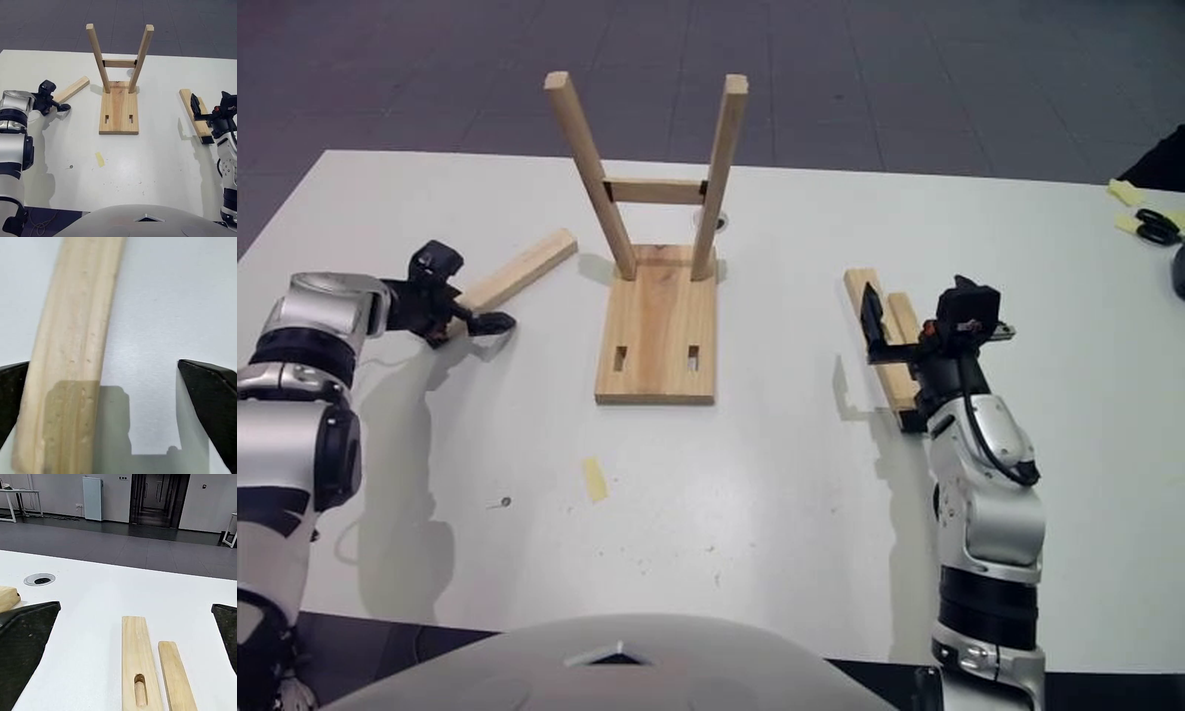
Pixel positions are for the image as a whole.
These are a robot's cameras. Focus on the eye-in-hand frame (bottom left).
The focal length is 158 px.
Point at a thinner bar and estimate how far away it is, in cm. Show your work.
Position in the image: (175, 674)
Edges: (163, 679), (185, 674)
Size in the image = √((185 - 163)² + (679 - 674)²) = 23 px
True size ≈ 2.5 cm
Depth = focal length · true size / size in the image = 158 · 2.5 / 23 = 17.2 cm
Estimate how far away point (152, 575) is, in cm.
42.0
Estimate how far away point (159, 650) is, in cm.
20.1
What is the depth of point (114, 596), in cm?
31.5
